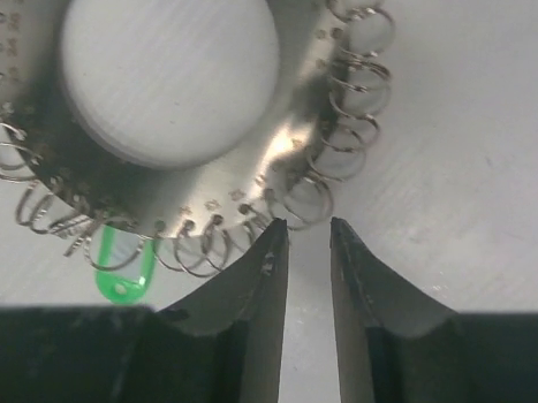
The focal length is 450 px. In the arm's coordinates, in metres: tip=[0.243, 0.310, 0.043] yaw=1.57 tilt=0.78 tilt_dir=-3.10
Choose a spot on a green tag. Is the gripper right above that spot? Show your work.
Green tag: pixel (122, 288)
Spot straight below the gripper: (312, 211)
Offset right in the image ≈ -0.081 m
Offset up in the image ≈ -0.033 m
Image right, in the arm's axes = (cos(yaw), sin(yaw)) = (cos(1.57), sin(1.57)) = (0.001, 1.000)
Image up, in the arm's axes = (-sin(yaw), cos(yaw)) = (-1.000, 0.001)
Move = offset right * image right + offset up * image up = -0.081 * (0.001, 1.000) + (-0.033) * (-1.000, 0.001) = (0.033, -0.081) m
Target = tip + move = (0.243, 0.310) + (0.033, -0.081) = (0.276, 0.229) m
Length of the move = sqrt(0.033^2 + (-0.081)^2) = 0.087 m
Lined up (within 0.02 m)? 0.087 >= 0.02, so no
